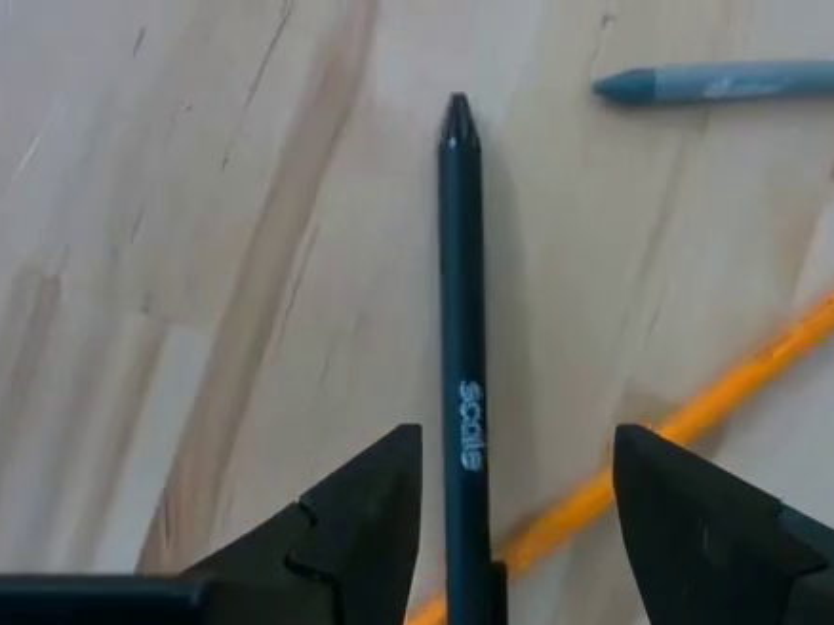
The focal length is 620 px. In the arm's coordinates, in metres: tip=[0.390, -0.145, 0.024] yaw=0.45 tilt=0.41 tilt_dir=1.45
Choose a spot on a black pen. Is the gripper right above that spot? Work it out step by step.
Black pen: pixel (465, 362)
Where the gripper would land: (489, 433)
Error right in the picture ≈ -0.006 m
Error up in the picture ≈ 0.016 m
Picture right, in the arm's axes = (cos(yaw), sin(yaw)) = (cos(0.45), sin(0.45)) = (0.900, 0.435)
Picture up, in the arm's axes = (-sin(yaw), cos(yaw)) = (-0.435, 0.900)
Move = error right × picture right + error up × picture up = -0.006 × (0.900, 0.435) + 0.016 × (-0.435, 0.900) = (-0.012, 0.012) m
New position = tip + move = (0.390, -0.145) + (-0.012, 0.012) = (0.378, -0.133) m
Length of the move = √((-0.012)² + 0.012²) = 0.017 m
Lined up (within 0.02 m)? 0.017 < 0.02, so yes
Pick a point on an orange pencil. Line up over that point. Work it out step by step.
Orange pencil: pixel (756, 359)
Where the gripper would land: (489, 433)
Error right in the picture ≈ 0.072 m
Error up in the picture ≈ 0.015 m
Picture right, in the arm's axes = (cos(yaw), sin(yaw)) = (cos(0.45), sin(0.45)) = (0.900, 0.435)
Picture up, in the arm's axes = (-sin(yaw), cos(yaw)) = (-0.435, 0.900)
Move = error right × picture right + error up × picture up = 0.072 × (0.900, 0.435) + 0.015 × (-0.435, 0.900) = (0.058, 0.045) m
New position = tip + move = (0.390, -0.145) + (0.058, 0.045) = (0.448, -0.100) m
Length of the move = √(0.058² + 0.045²) = 0.073 m
Lined up before the move (within 0.02 m)? 0.073 ≥ 0.02, so no
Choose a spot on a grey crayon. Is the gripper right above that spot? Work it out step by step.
Grey crayon: pixel (751, 80)
Where the gripper would land: (489, 433)
Error right in the picture ≈ 0.068 m
Error up in the picture ≈ 0.085 m
Picture right, in the arm's axes = (cos(yaw), sin(yaw)) = (cos(0.45), sin(0.45)) = (0.900, 0.435)
Picture up, in the arm's axes = (-sin(yaw), cos(yaw)) = (-0.435, 0.900)
Move = error right × picture right + error up × picture up = 0.068 × (0.900, 0.435) + 0.085 × (-0.435, 0.900) = (0.024, 0.106) m
New position = tip + move = (0.390, -0.145) + (0.024, 0.106) = (0.414, -0.039) m
Length of the move = √(0.024² + 0.106²) = 0.109 m
Lined up (within 0.02 m)? 0.109 ≥ 0.02, so no
